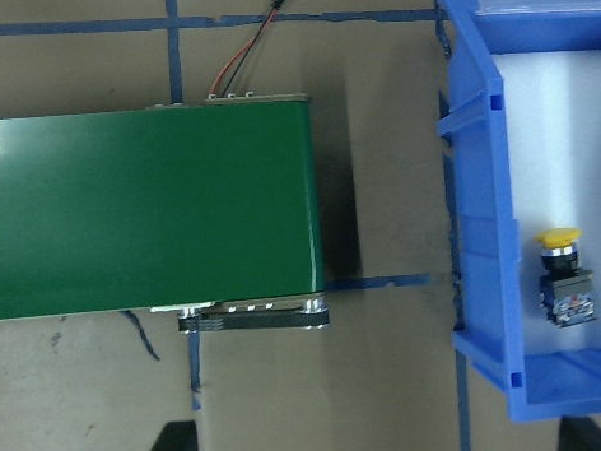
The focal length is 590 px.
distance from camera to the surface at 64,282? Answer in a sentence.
In this image, the depth of the surface at 64,282 is roughly 456 millimeters.
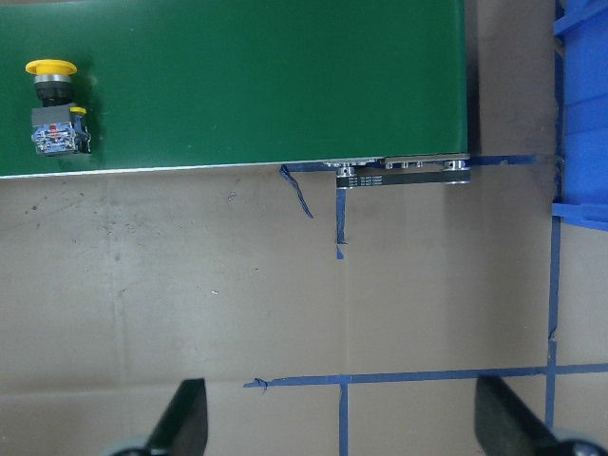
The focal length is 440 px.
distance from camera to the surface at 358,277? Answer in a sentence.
In this image, the depth of the surface at 358,277 is roughly 488 millimeters.
